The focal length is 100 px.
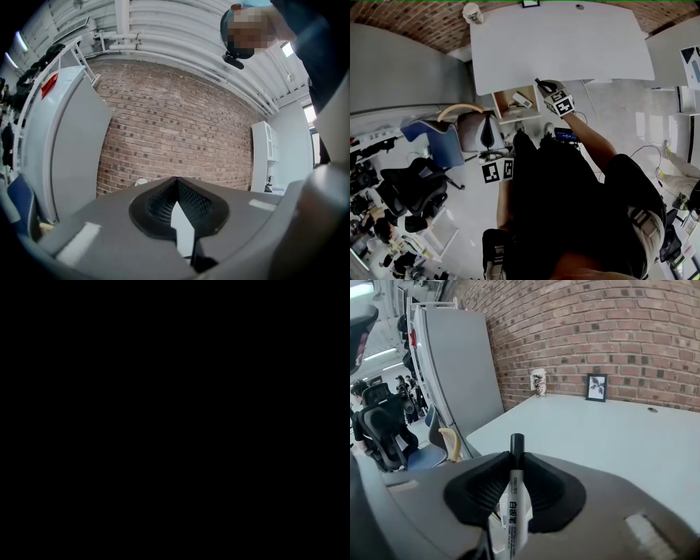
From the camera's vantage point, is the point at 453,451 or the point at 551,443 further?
the point at 453,451

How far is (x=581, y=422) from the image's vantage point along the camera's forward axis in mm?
395

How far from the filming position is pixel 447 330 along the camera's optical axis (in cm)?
41.7

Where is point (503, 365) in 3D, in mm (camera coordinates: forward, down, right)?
(822, -472, -179)

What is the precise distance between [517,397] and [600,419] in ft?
2.233

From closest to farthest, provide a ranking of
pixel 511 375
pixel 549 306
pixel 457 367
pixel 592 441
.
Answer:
pixel 592 441 → pixel 549 306 → pixel 457 367 → pixel 511 375

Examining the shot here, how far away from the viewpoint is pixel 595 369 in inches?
18.75

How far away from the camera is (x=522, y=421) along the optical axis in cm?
46.6

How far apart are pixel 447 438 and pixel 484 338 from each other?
2.660 ft

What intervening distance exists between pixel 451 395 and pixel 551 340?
28.95 inches

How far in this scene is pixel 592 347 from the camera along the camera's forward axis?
1.382 feet

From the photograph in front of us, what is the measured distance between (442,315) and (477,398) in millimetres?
645

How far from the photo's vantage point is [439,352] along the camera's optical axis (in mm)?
442

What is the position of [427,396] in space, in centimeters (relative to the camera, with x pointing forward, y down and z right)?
(77.9, -19.5, -95.8)

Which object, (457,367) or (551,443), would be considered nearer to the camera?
(551,443)

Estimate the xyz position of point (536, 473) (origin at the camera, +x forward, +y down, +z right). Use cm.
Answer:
(9.1, 4.8, 1.1)

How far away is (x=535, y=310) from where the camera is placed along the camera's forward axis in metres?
0.441

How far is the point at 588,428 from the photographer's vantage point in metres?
0.361

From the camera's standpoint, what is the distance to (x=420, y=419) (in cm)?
239.9

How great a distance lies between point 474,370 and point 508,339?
0.361 metres

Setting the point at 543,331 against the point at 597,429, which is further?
the point at 543,331

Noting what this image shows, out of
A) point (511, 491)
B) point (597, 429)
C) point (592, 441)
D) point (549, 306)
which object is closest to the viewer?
point (511, 491)

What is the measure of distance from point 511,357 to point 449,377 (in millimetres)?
486
